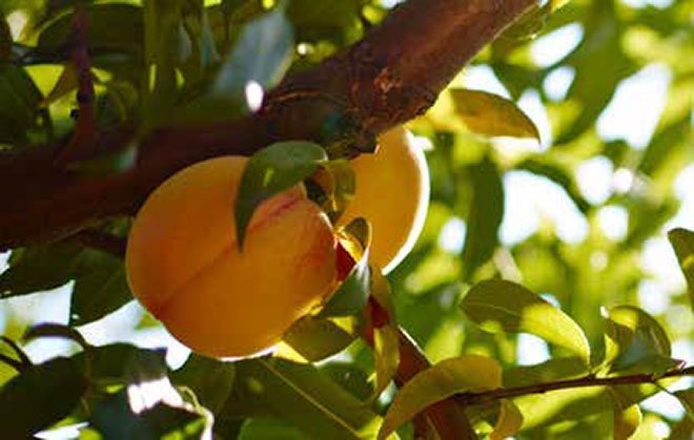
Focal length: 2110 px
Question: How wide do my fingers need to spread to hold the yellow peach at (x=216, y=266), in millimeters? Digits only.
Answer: 70

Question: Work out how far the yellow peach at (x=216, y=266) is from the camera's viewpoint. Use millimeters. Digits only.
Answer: 706

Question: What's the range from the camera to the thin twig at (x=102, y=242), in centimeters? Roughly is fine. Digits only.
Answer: 78

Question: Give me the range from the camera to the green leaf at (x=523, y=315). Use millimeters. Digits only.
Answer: 783

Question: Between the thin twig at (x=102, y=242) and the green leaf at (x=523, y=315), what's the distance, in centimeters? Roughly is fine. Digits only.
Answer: 16

